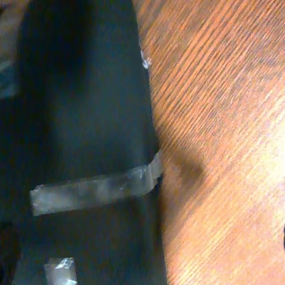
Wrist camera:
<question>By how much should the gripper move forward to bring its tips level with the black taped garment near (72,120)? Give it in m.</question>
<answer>about 0.057 m</answer>
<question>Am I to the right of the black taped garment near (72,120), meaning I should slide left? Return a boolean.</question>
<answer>true</answer>
